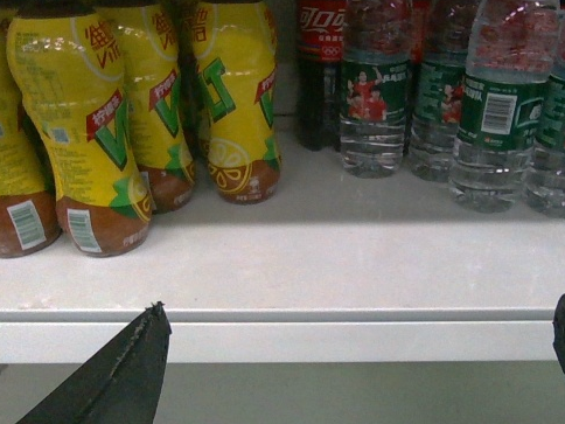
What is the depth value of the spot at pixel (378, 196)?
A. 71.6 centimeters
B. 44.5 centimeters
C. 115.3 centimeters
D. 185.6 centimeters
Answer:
B. 44.5 centimeters
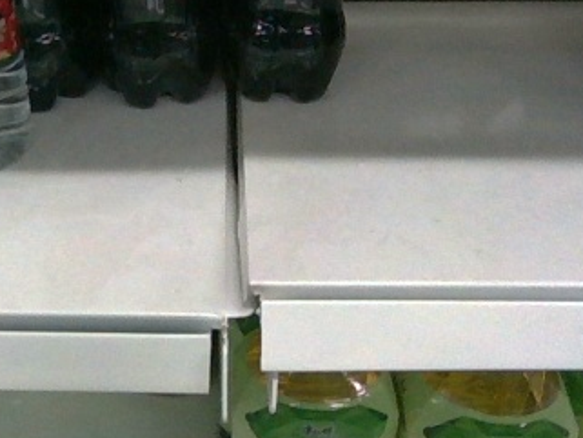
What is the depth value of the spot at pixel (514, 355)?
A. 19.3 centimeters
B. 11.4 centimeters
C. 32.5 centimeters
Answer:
C. 32.5 centimeters
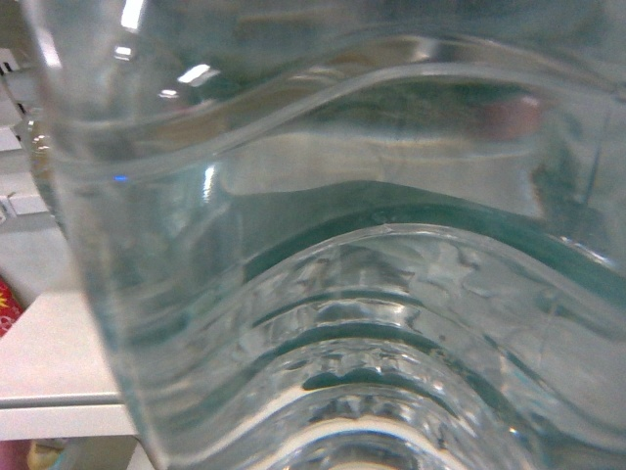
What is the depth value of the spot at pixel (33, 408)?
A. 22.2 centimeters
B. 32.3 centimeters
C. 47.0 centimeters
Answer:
B. 32.3 centimeters
